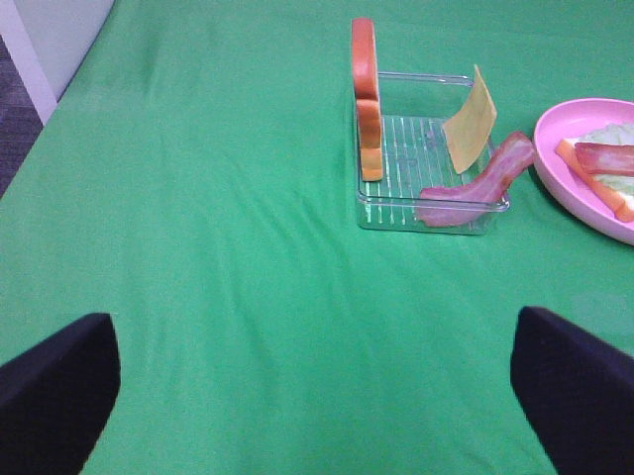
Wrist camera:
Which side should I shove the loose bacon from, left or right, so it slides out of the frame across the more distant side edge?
Right
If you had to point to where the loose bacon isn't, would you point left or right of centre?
Left
